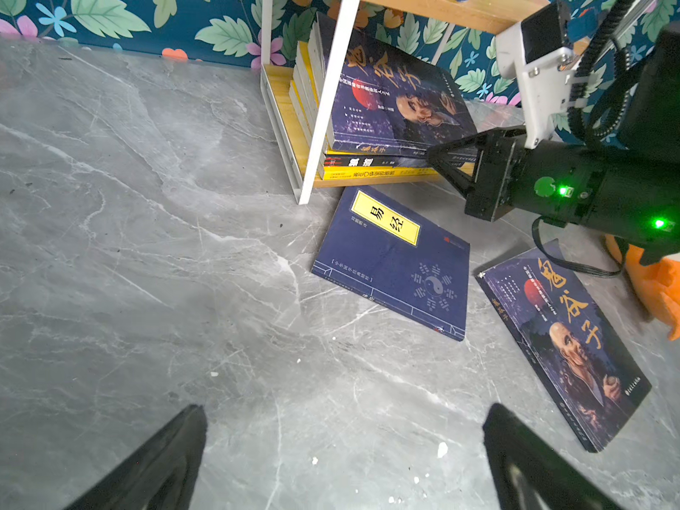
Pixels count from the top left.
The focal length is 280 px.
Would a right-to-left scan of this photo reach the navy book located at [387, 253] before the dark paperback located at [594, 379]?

no

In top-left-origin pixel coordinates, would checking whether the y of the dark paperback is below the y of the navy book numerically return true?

no

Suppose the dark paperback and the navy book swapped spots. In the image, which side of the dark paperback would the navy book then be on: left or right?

right

